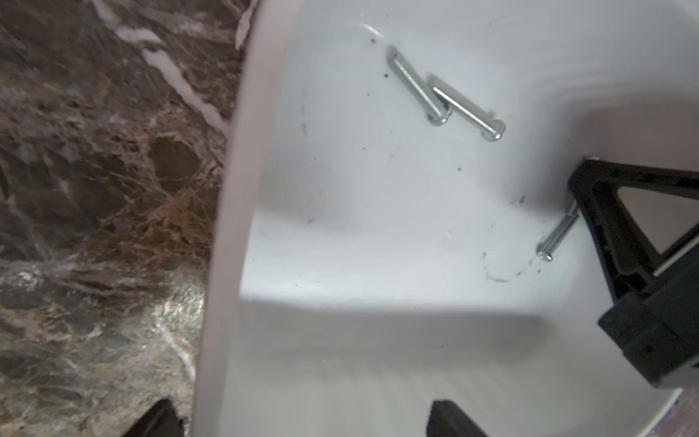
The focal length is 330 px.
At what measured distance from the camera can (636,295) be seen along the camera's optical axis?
142 millimetres

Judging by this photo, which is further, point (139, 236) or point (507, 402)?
point (507, 402)

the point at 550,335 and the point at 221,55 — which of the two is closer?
the point at 221,55

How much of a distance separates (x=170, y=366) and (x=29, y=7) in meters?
0.119

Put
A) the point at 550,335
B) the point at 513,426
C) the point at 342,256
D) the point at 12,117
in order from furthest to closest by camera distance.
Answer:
the point at 550,335
the point at 513,426
the point at 342,256
the point at 12,117

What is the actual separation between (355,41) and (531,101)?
0.092 metres

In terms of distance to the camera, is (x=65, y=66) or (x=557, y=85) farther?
(x=557, y=85)

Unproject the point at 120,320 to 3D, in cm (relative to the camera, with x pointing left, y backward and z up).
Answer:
(8.4, -11.0, -3.5)

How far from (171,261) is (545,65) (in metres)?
0.164

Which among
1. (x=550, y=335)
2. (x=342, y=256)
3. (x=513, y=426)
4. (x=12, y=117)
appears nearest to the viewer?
(x=12, y=117)

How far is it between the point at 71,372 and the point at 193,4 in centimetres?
12.7

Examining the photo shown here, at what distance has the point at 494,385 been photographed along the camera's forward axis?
0.602 feet

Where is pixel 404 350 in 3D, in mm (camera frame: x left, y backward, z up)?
(-28, -176, -65)

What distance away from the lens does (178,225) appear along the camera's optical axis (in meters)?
0.112

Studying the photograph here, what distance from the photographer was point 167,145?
0.342ft

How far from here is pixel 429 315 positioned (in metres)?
0.181

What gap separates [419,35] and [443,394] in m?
0.151

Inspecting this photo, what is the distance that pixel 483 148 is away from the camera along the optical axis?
0.166 metres

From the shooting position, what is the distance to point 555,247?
0.681 ft

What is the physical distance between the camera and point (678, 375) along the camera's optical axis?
12.9cm

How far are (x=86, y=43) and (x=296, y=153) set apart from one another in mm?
71

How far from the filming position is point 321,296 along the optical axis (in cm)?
14.5

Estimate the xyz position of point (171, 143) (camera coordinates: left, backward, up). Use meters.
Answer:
(0.060, -0.105, 0.024)
